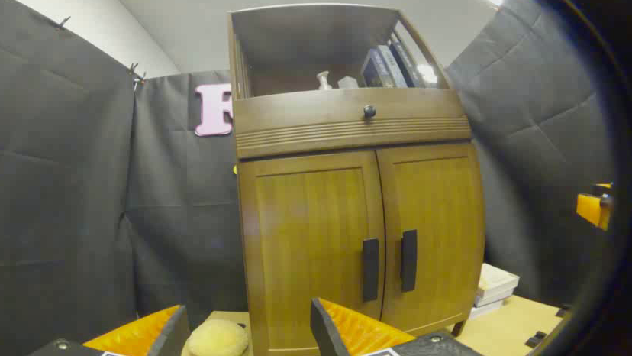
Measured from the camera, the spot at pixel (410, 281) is 37.4 cm away.
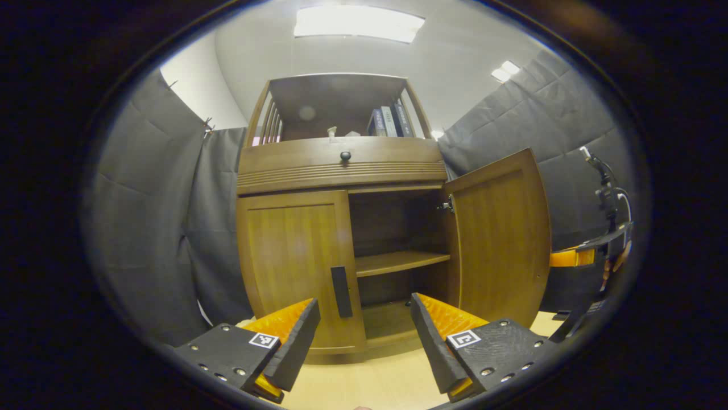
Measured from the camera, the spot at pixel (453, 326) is 7.6 cm away.
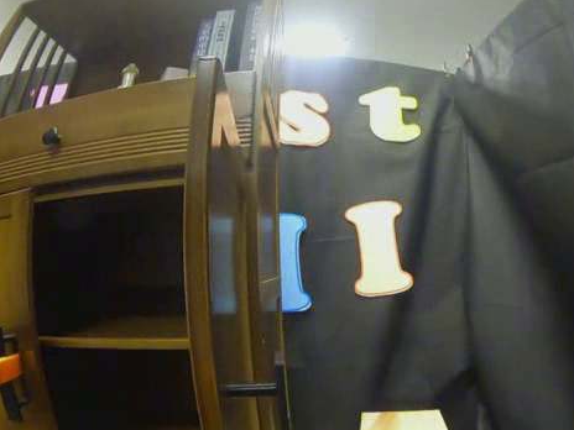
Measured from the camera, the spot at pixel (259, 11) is 69.3 cm away.
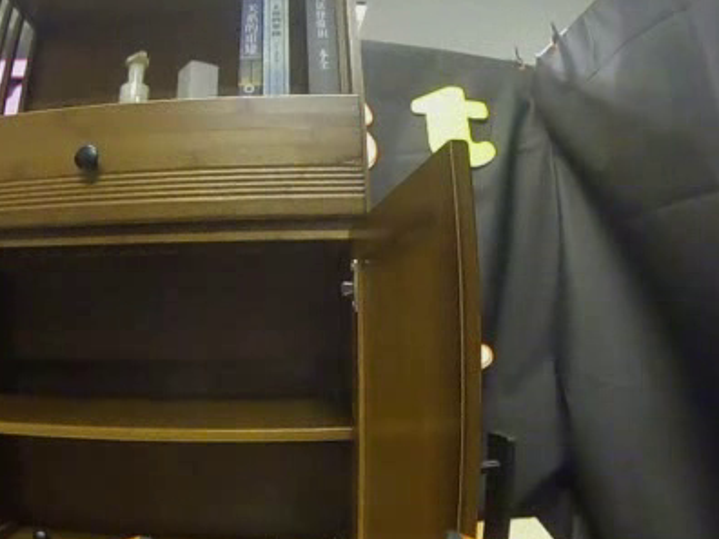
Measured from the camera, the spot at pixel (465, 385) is 29.4 cm away.
